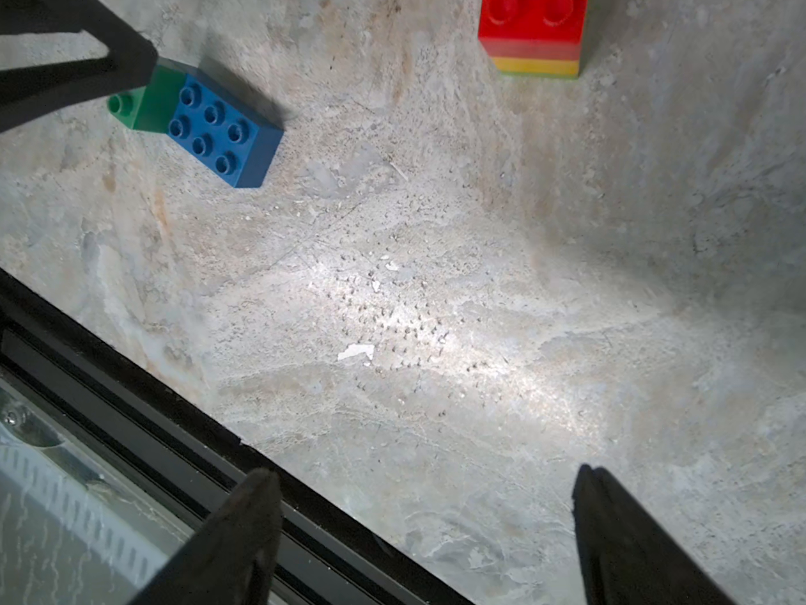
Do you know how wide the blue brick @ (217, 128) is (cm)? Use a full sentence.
The blue brick @ (217, 128) is roughly 3.2 centimetres across.

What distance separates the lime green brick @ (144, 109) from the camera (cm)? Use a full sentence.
Looking through the camera, the lime green brick @ (144, 109) is about 19.7 centimetres away.

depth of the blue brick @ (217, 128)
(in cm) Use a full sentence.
The camera is separated from the blue brick @ (217, 128) by 20.4 centimetres.

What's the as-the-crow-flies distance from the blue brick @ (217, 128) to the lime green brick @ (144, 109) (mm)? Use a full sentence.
The actual distance between the blue brick @ (217, 128) and the lime green brick @ (144, 109) is close to 31 millimetres.

